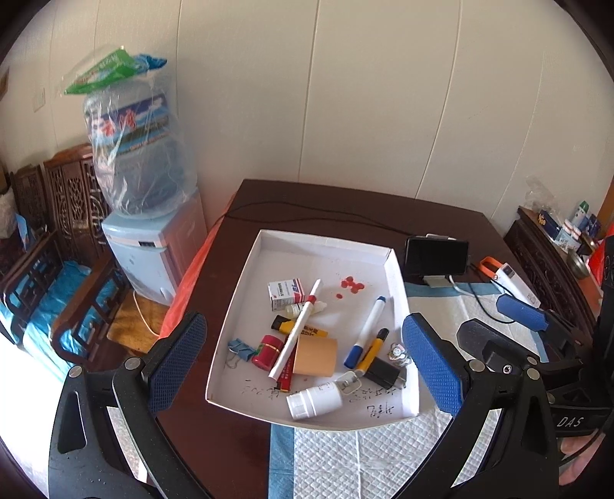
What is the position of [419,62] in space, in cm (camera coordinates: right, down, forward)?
(30.8, -50.2, 42.3)

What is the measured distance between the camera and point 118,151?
1.229ft

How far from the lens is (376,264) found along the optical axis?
17.24 inches

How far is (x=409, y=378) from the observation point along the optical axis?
0.255m

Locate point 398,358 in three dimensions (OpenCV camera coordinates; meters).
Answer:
(0.123, 0.141, 0.270)

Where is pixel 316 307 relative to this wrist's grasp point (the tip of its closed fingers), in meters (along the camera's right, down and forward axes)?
(0.018, 0.047, 0.209)

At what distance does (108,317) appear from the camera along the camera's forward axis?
0.626 m

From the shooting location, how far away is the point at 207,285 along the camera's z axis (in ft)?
1.206

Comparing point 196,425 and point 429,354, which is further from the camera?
point 196,425

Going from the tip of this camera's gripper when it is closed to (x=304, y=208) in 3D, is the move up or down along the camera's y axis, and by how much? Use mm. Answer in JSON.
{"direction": "up", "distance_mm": 136}

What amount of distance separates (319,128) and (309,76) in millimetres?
151

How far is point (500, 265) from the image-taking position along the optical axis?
1.466 feet

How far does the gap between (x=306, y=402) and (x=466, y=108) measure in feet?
2.630

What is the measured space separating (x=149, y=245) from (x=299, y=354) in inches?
20.22

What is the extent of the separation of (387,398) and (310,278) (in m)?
0.229

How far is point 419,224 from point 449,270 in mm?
184

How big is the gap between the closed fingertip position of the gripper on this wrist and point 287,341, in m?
0.173

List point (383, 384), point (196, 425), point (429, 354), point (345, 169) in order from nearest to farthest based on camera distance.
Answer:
point (429, 354), point (196, 425), point (383, 384), point (345, 169)

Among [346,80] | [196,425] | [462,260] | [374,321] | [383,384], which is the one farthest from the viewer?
[346,80]

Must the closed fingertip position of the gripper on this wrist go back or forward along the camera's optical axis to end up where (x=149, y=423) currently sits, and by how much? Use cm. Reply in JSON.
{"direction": "back", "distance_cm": 8.9}

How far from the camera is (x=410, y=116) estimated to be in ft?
1.758

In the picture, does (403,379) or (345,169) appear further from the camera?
(345,169)

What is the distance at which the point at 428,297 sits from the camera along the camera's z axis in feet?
1.274

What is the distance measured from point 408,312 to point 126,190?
64.5 centimetres

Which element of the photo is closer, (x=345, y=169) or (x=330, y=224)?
(x=330, y=224)

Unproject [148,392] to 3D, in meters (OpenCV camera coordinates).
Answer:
(-0.053, 0.048, 0.057)

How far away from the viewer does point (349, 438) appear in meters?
0.215
